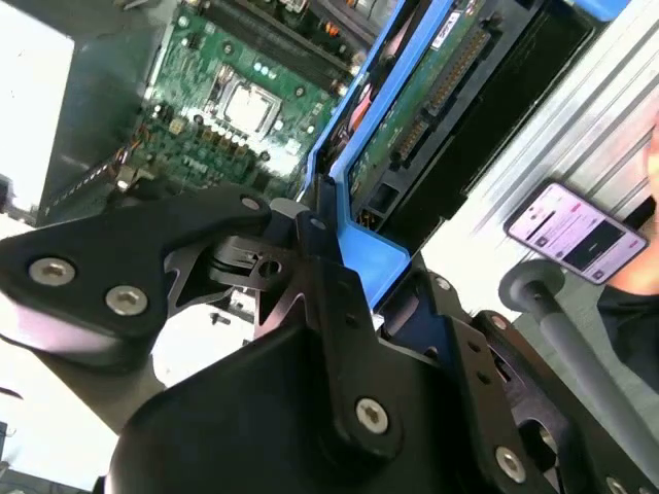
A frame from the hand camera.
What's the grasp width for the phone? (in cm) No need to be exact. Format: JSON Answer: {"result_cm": 8}
